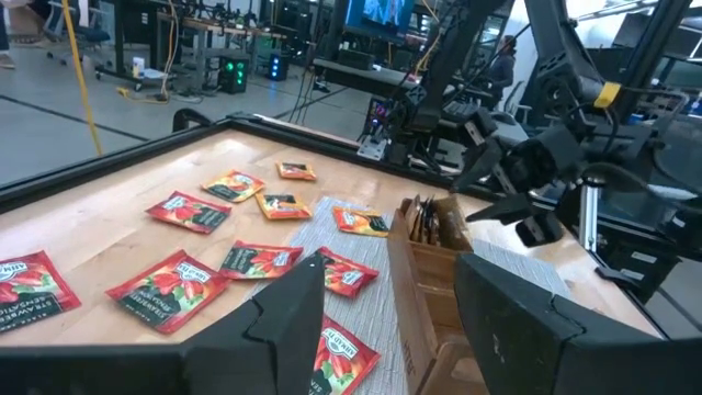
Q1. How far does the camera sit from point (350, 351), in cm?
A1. roughly 28.4 centimetres

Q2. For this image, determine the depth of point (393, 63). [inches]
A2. roughly 49.8 inches

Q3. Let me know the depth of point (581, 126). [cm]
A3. roughly 40.3 centimetres

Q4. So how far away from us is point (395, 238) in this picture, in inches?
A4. roughly 16.4 inches

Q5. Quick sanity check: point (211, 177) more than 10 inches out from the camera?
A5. yep

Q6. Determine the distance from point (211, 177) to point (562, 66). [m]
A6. roughly 0.485 metres

